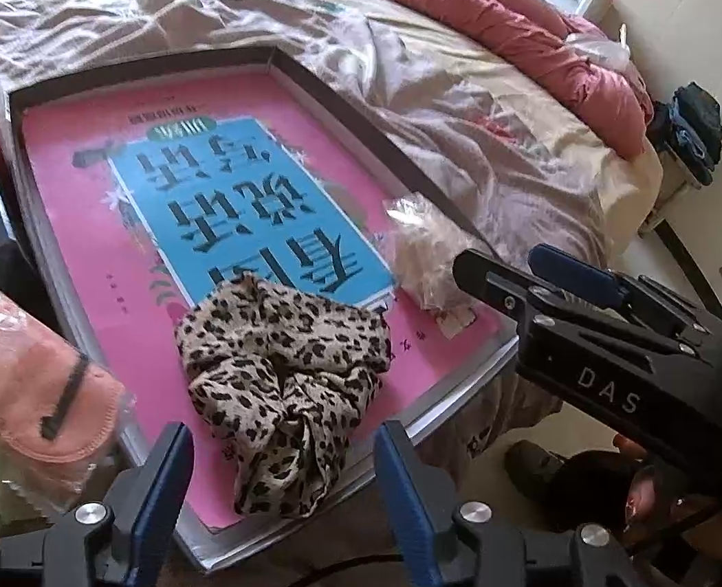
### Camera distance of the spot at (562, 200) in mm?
390 mm

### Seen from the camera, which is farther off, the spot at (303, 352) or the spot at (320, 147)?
The spot at (320, 147)

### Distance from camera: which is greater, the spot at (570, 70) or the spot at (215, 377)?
The spot at (570, 70)

